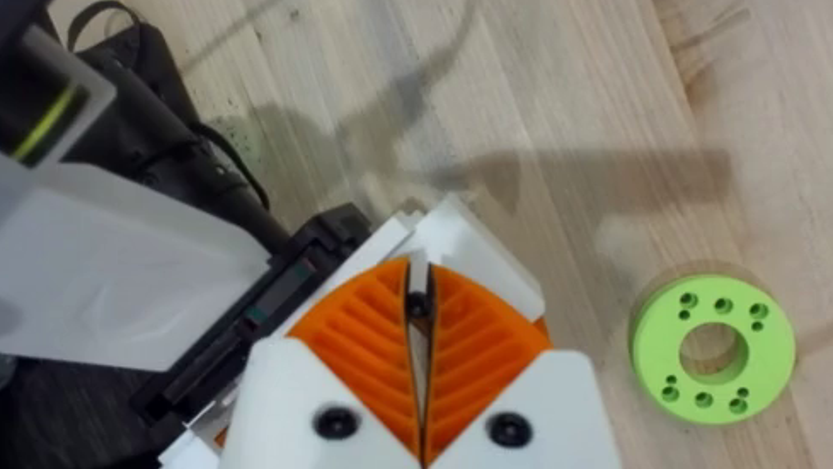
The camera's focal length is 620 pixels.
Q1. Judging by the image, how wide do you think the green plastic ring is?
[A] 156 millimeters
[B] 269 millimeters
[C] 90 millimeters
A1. C

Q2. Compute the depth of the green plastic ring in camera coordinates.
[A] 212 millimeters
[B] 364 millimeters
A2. B

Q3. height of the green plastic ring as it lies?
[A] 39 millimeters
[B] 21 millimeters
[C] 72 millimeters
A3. B

